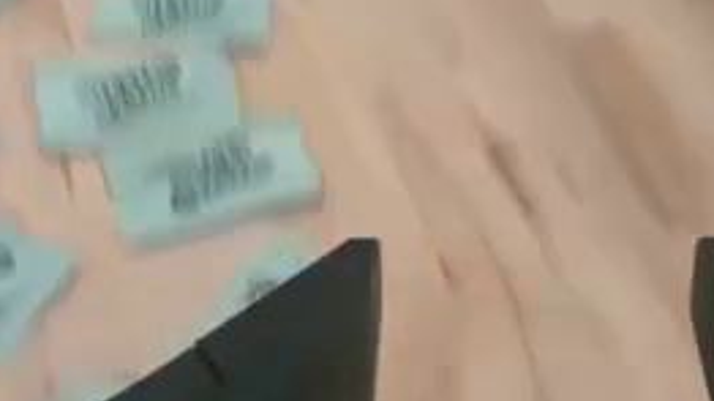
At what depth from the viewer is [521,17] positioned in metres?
0.339

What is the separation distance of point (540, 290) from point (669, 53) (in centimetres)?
12.4

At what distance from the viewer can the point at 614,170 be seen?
306 millimetres

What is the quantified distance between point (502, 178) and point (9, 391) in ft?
0.524

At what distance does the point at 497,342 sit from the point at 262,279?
73mm

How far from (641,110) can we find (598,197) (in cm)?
4.6

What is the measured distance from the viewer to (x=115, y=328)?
0.852 ft

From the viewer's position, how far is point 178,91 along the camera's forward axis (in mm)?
302

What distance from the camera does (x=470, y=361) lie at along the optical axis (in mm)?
265

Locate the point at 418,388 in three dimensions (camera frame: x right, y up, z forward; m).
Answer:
(0.018, -0.054, 0.260)

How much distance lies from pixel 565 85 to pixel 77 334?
186 mm

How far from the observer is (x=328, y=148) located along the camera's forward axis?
0.298m

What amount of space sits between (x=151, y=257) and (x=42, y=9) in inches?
4.12

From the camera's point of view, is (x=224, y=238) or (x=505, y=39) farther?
(x=505, y=39)

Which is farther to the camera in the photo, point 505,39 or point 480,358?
point 505,39

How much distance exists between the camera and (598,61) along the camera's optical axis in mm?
333

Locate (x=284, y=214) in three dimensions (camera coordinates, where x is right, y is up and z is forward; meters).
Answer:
(-0.022, -0.004, 0.284)

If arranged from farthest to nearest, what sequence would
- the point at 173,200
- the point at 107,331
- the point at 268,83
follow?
the point at 268,83 > the point at 173,200 > the point at 107,331

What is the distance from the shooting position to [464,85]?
0.319 meters

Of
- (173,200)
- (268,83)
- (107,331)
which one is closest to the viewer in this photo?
(107,331)

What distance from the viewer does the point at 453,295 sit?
0.903 feet

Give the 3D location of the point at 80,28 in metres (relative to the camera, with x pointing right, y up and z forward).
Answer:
(-0.094, 0.060, 0.311)
